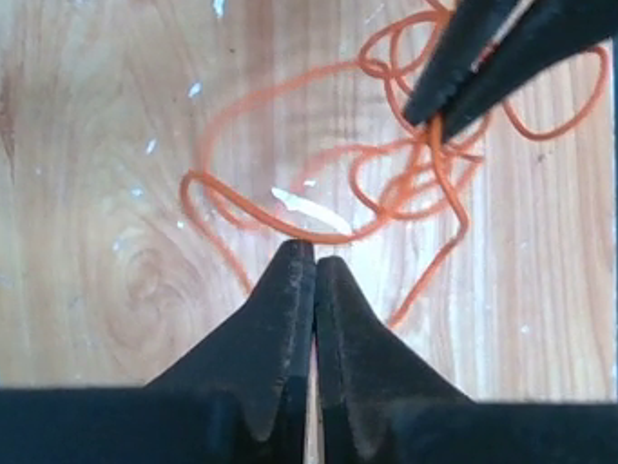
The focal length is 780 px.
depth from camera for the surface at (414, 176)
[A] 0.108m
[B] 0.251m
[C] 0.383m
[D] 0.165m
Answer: B
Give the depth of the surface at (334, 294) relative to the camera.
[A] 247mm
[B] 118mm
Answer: B
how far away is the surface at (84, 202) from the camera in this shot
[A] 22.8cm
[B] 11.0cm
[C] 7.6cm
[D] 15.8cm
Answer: A
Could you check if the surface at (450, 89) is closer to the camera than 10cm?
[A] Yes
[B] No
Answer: B
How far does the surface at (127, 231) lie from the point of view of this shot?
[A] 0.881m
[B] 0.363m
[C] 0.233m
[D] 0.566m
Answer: C
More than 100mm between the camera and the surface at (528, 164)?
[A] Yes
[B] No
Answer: A
